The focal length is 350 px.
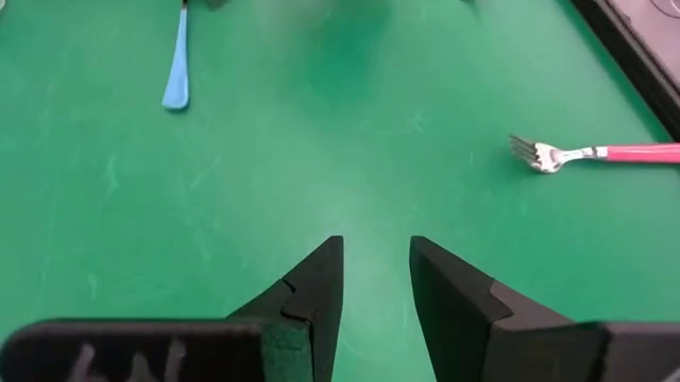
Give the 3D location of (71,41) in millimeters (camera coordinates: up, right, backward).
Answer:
(117, -213, -266)

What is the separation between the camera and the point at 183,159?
241 millimetres

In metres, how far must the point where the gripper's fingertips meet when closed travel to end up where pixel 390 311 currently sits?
0.128

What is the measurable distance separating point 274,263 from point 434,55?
9.08 inches

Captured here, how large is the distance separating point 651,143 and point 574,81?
0.087m

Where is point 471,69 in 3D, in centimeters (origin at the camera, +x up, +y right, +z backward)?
(11.1, 11.5, -31.4)

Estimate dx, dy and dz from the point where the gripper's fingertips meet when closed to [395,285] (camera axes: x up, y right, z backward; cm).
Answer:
(-4.4, 2.3, -12.0)

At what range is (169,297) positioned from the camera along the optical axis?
0.206m

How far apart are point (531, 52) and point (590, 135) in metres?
0.098

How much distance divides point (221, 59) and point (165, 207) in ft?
0.424

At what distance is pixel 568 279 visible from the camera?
0.813 ft

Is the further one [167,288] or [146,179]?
[146,179]

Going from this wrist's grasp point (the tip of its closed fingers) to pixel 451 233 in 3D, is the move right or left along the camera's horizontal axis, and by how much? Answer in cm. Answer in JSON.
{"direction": "right", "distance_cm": 6.6}

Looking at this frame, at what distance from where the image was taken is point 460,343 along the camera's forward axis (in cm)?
6.9

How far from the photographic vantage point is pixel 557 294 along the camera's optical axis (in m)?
0.242

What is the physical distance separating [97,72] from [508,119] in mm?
332

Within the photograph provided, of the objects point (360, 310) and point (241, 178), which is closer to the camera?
point (360, 310)

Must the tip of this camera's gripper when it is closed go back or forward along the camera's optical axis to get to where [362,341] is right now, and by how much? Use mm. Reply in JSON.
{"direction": "forward", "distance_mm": 103}

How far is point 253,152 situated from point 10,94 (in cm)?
17.6

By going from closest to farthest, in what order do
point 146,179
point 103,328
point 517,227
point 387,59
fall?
point 103,328
point 146,179
point 517,227
point 387,59

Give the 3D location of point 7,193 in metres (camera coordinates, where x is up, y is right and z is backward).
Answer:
(-0.001, -0.214, -0.217)

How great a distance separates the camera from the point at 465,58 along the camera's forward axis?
31.8 centimetres

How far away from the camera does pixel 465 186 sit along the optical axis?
26.6cm

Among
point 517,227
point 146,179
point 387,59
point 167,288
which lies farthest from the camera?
point 387,59

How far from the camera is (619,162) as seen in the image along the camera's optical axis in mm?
296

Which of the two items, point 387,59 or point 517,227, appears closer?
point 517,227

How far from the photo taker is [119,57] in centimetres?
26.6
